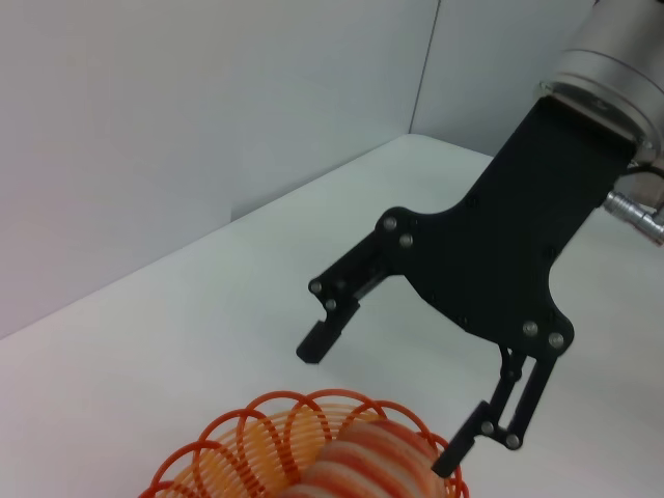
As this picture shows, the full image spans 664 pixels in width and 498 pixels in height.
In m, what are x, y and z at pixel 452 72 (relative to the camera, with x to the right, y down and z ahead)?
(0.163, -0.230, 0.811)

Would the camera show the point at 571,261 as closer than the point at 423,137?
Yes

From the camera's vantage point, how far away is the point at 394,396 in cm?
41.2

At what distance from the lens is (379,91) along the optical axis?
2.451 ft

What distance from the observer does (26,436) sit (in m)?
0.352

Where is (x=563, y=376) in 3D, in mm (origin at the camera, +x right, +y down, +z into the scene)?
(169, 88, 452)

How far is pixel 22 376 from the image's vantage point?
1.282 ft

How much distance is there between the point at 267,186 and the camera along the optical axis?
2.042ft

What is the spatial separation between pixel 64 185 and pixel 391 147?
1.570 feet

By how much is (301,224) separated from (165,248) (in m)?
0.136

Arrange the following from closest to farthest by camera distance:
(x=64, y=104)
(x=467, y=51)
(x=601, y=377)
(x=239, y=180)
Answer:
(x=64, y=104), (x=601, y=377), (x=239, y=180), (x=467, y=51)

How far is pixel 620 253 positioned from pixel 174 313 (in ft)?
1.430

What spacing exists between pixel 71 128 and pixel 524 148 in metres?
0.301

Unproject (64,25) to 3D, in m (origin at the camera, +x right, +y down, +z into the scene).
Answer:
(-0.148, -0.129, 0.362)

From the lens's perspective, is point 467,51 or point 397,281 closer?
point 397,281

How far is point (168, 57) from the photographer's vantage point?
441 millimetres

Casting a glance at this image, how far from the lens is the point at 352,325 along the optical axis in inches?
18.62

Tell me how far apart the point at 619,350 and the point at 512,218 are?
34.4 centimetres

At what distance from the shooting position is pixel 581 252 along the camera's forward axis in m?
0.620

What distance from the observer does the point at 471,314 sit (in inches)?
8.15

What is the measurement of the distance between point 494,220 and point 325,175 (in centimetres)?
51.4

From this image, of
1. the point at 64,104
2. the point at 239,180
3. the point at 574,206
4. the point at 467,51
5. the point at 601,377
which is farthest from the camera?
the point at 467,51

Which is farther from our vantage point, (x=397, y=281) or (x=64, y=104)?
(x=397, y=281)
